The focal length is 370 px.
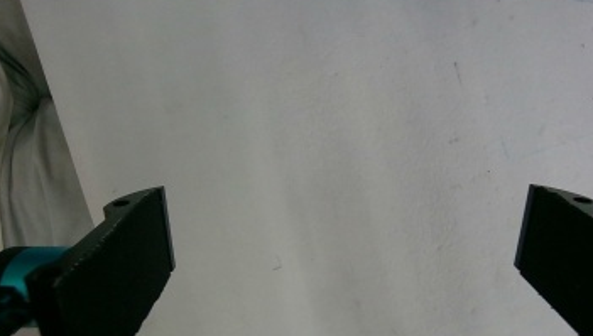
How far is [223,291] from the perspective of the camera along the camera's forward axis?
221 mm

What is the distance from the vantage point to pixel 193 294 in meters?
0.22

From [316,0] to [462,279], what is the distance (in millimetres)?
188

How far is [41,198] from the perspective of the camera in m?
0.33

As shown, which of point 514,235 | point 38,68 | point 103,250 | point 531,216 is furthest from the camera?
point 38,68

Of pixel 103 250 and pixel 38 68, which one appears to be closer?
pixel 103 250

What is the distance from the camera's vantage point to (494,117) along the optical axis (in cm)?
21.5

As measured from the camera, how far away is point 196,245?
22.2cm

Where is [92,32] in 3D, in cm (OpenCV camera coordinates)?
(-12.4, -8.2, 22.6)

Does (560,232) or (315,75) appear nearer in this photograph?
(560,232)

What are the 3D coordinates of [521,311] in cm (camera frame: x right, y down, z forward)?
(13.5, 8.6, 21.4)

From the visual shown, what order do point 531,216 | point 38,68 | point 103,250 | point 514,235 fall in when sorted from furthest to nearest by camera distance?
point 38,68 > point 514,235 > point 531,216 > point 103,250

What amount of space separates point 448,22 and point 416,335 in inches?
7.39

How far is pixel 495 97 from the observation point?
0.706ft

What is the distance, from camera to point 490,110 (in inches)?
8.48

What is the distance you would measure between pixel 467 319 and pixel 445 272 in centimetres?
3.2

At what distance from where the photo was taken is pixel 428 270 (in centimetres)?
21.6

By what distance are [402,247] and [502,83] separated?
0.11 metres

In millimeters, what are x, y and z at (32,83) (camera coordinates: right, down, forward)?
(-276, -89, 390)

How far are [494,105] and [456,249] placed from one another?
8.8 centimetres

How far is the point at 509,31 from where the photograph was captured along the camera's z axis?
0.707 ft

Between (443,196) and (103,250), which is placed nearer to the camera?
(103,250)

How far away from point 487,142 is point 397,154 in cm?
5.4
